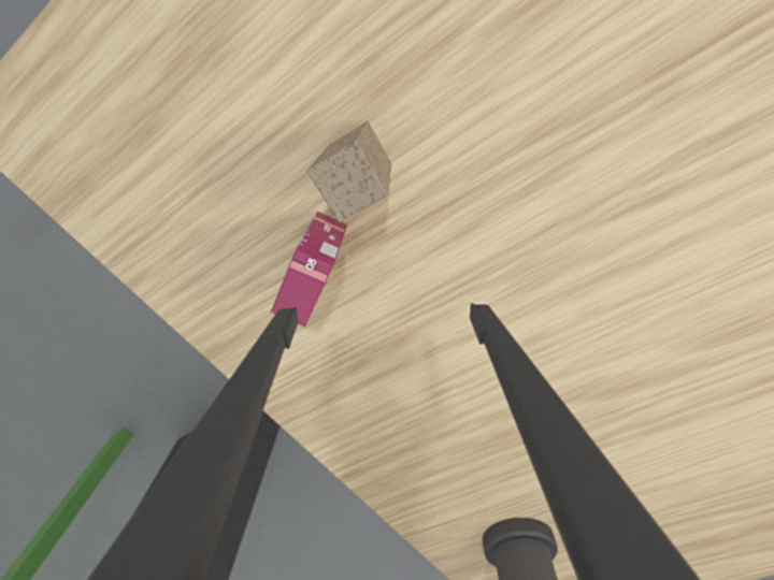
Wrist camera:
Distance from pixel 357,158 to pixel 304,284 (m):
0.089
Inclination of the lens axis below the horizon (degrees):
61
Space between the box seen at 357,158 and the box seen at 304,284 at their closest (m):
0.031
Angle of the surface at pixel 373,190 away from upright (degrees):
90
